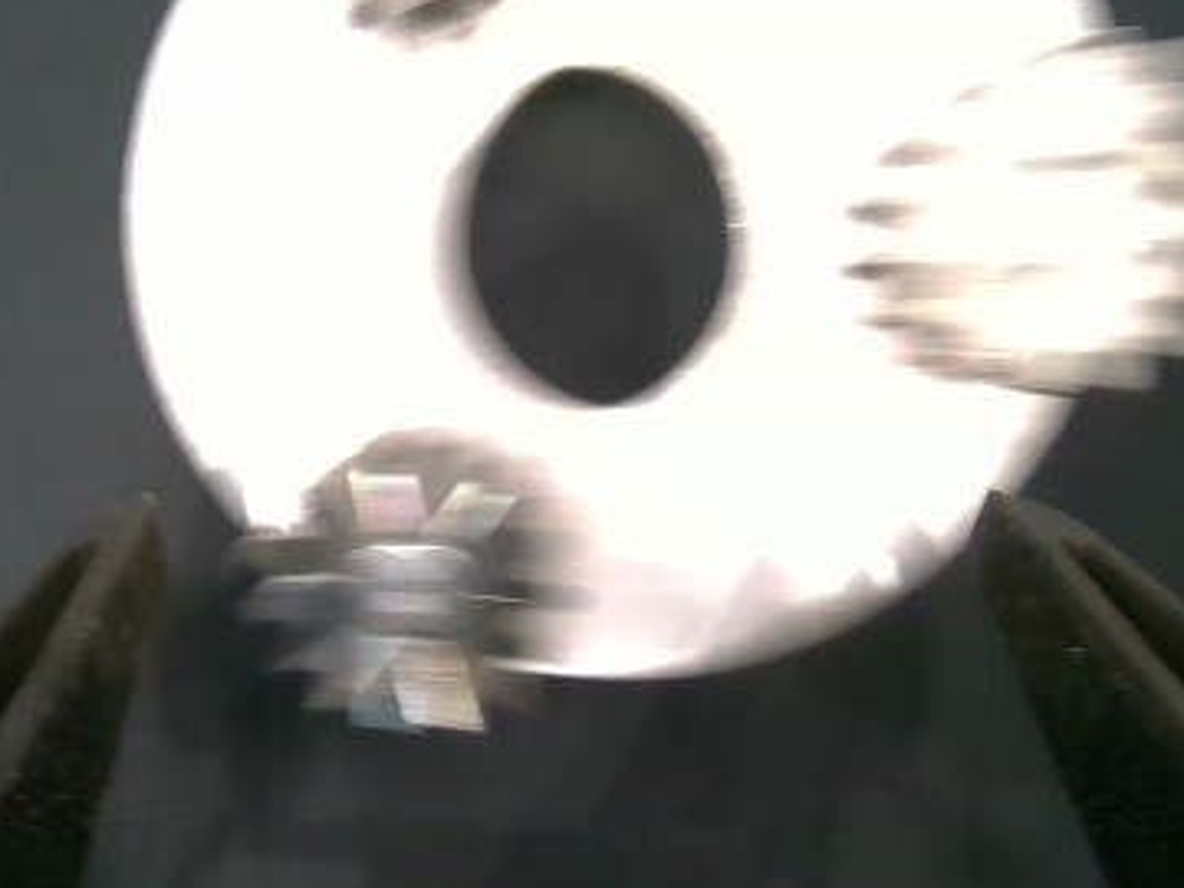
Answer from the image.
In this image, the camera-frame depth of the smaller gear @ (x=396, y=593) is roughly 0.155 m.
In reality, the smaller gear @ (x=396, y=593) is 0.042 m wide.
